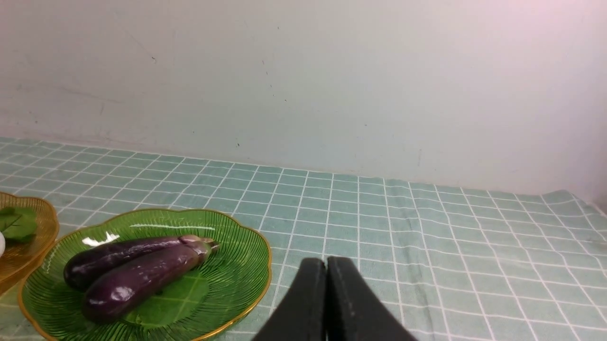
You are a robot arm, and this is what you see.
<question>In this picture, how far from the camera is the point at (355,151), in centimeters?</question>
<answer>80.9 cm</answer>
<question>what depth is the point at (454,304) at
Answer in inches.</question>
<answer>19.9 in</answer>
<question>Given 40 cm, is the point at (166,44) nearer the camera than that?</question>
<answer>no</answer>
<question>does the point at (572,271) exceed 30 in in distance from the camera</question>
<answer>no</answer>
